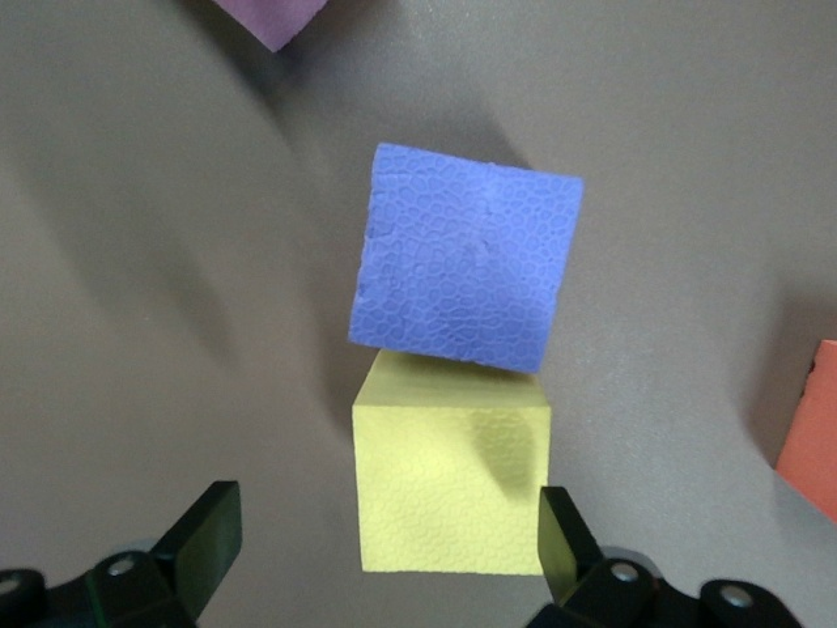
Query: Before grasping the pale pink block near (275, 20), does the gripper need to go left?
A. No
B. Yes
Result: B
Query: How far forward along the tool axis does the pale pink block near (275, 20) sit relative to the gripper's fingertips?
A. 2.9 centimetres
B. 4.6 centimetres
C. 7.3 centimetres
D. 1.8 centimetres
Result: D
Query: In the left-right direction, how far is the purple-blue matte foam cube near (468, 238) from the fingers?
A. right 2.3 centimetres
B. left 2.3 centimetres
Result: A
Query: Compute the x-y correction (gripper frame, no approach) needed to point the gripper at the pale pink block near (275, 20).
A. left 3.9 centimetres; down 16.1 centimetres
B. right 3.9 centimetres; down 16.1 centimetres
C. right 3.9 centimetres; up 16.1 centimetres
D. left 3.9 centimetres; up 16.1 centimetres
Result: D
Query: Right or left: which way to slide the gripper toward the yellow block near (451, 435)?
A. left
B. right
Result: B
